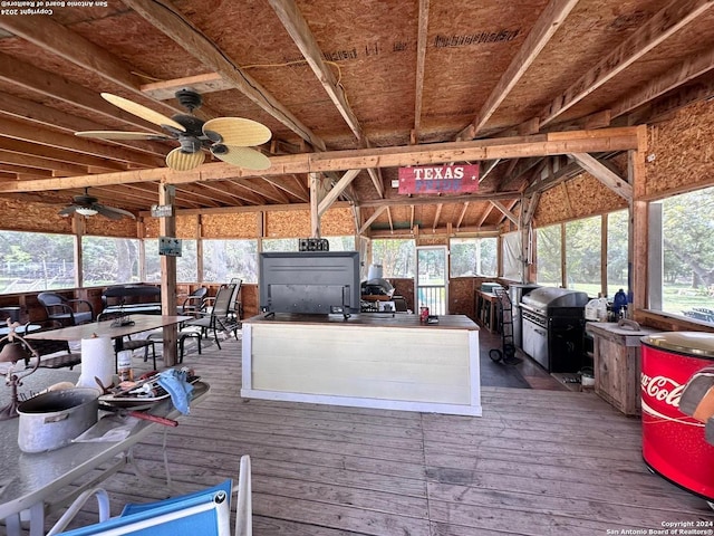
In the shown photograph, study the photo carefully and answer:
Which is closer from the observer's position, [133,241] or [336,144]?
[336,144]

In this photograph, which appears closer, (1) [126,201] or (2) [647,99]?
(2) [647,99]

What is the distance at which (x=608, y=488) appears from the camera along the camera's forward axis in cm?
192

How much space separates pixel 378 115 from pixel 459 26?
1457 millimetres

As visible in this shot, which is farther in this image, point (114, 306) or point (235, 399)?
point (114, 306)

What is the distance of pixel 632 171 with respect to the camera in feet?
10.7

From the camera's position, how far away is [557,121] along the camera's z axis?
3.58 metres

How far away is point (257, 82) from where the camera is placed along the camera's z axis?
8.83 ft

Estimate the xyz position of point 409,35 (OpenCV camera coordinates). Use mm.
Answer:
(383, -1682, 2178)

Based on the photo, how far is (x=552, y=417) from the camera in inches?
111

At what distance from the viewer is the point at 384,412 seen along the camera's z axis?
2.98 meters

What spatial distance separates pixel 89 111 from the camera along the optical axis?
3031 millimetres

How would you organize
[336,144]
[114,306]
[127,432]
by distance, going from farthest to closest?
[114,306], [336,144], [127,432]

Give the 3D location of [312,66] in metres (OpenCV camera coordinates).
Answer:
(-0.32, -1.47, 2.19)

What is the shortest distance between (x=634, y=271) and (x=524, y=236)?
309 centimetres

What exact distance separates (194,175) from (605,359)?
5463mm

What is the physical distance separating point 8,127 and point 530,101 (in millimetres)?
5659

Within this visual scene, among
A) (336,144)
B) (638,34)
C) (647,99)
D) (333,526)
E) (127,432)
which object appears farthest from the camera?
(336,144)

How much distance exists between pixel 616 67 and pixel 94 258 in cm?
1013

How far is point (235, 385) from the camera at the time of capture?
3.66 metres

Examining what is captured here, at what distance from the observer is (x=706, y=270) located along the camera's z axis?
258 centimetres

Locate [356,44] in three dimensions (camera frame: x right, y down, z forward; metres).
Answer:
(0.00, -1.68, 2.26)

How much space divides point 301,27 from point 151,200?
7430 millimetres
